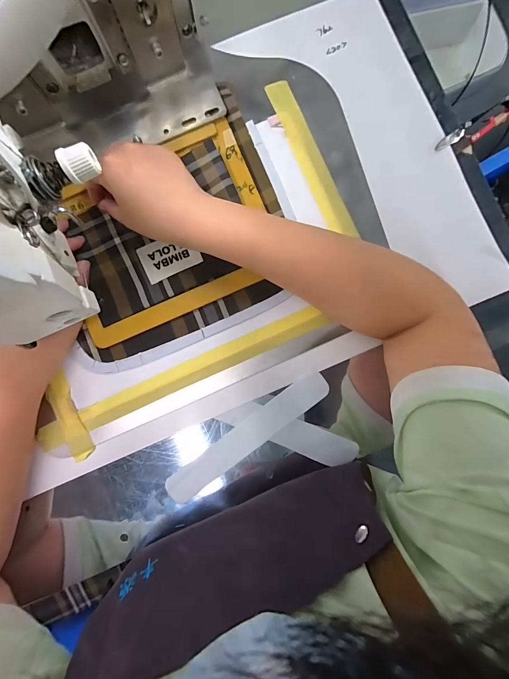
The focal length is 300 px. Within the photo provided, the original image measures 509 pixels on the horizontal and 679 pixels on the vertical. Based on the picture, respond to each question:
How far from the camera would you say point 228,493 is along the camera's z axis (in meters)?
0.31

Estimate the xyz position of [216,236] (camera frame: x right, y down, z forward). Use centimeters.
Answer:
(-3.2, -8.7, 25.2)

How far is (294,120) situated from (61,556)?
53.6 centimetres

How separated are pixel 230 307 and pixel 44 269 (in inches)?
7.11

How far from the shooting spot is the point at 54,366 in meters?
0.30

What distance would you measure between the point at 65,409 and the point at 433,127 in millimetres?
473

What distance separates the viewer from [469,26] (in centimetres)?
41.6

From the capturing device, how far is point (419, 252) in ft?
1.03

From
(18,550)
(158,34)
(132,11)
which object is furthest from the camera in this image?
(18,550)

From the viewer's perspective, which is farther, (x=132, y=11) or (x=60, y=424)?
(x=60, y=424)

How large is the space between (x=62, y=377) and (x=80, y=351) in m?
0.03

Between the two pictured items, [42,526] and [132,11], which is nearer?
[132,11]

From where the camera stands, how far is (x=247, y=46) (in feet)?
1.05

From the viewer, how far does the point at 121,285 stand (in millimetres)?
308

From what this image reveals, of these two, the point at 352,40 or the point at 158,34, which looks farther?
the point at 352,40

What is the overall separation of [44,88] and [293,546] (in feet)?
1.45

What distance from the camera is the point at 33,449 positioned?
0.979 ft

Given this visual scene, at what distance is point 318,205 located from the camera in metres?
0.31

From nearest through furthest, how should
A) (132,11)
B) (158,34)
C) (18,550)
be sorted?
(132,11) < (158,34) < (18,550)

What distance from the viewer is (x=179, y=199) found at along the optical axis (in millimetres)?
246

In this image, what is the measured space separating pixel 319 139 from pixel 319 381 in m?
0.25

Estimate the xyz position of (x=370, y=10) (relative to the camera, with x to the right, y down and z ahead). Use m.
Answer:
(0.120, -0.341, 0.311)

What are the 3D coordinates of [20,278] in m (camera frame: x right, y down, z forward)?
(-0.103, -0.027, 0.132)
